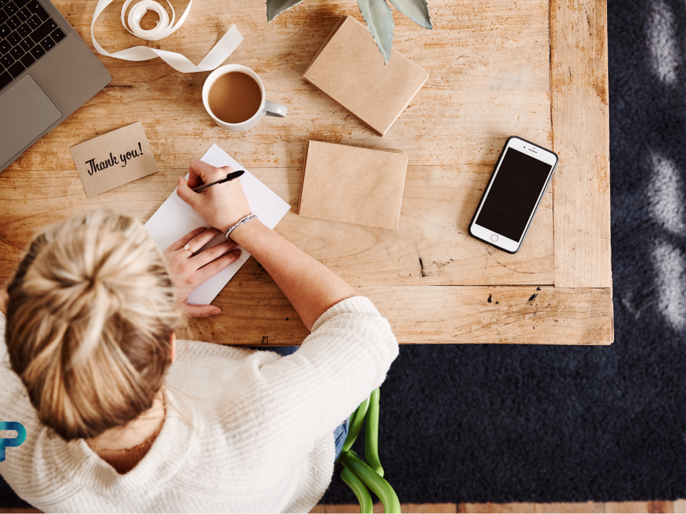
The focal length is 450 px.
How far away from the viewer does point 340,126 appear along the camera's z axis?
849 millimetres

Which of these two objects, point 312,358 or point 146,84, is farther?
point 146,84

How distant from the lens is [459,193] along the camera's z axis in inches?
33.3

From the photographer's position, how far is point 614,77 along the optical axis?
1.52 m

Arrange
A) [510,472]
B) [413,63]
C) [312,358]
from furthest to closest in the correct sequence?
[510,472] > [413,63] > [312,358]

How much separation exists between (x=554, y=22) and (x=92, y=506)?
1118mm

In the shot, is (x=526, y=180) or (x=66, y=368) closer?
(x=66, y=368)

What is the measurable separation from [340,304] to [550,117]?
20.8 inches

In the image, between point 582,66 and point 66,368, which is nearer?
point 66,368

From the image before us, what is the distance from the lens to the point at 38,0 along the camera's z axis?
815 millimetres

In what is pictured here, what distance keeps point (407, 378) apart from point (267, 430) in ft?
2.99

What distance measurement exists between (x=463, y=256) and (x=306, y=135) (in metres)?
0.37

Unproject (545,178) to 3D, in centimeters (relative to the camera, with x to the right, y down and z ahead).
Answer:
(37, -15, 85)

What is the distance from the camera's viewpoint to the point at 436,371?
1.46 m

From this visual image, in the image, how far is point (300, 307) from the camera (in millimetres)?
791

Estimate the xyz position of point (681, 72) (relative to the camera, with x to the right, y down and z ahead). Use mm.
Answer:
(1127, -614, 1539)

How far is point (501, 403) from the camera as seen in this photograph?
146 cm

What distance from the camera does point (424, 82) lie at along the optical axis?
0.84m

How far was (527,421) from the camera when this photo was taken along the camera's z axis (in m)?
1.46

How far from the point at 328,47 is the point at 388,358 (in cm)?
57

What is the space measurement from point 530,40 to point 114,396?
0.90 metres

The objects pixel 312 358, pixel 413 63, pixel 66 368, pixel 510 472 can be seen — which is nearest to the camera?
pixel 66 368

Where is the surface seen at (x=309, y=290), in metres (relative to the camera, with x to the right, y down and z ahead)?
(-0.06, 0.06, 0.77)
